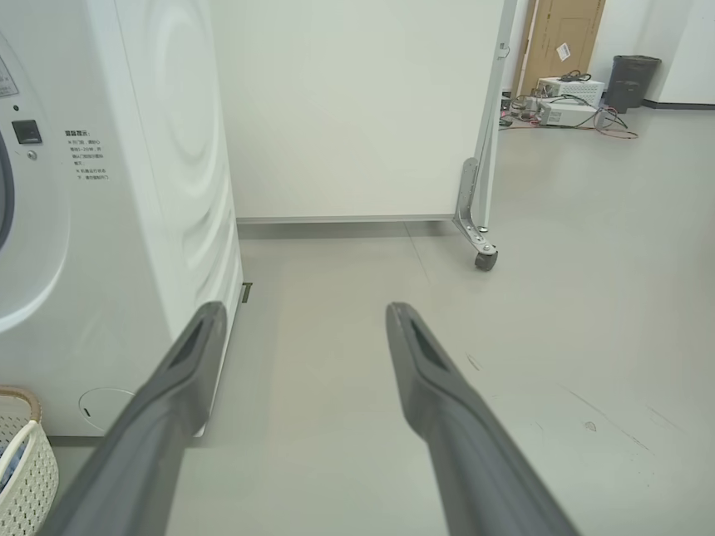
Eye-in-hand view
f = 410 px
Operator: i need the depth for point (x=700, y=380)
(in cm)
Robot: Approx. 75.3 cm
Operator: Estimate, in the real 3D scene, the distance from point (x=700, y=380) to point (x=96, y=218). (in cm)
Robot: Approx. 94.8 cm
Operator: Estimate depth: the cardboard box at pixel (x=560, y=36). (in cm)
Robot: Approx. 280.6 cm
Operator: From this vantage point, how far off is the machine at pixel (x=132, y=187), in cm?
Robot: Approx. 35.7 cm
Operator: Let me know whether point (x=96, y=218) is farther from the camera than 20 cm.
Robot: Yep
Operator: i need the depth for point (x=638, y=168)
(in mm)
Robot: Approx. 1769 mm
